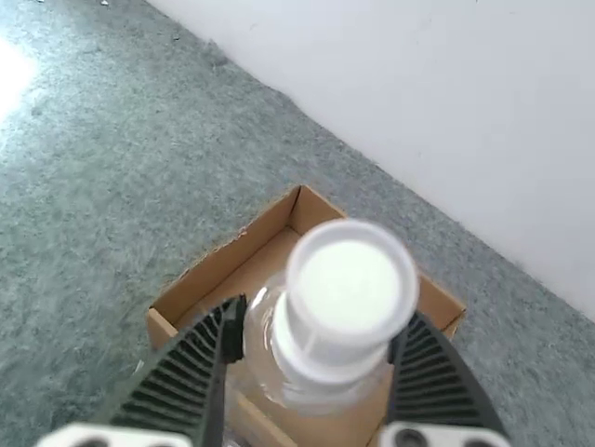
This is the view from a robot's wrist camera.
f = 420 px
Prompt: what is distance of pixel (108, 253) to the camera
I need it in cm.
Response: 31.4 cm.

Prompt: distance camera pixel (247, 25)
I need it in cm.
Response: About 45.9 cm.

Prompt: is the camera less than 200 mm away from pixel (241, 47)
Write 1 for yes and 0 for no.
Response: 0

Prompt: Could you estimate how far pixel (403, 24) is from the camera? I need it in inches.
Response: About 14.6 in from the camera.

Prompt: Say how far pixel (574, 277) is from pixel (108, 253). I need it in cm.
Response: About 42.0 cm.

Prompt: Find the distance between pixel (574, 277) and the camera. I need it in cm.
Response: Pixel (574, 277) sits about 40.9 cm away.

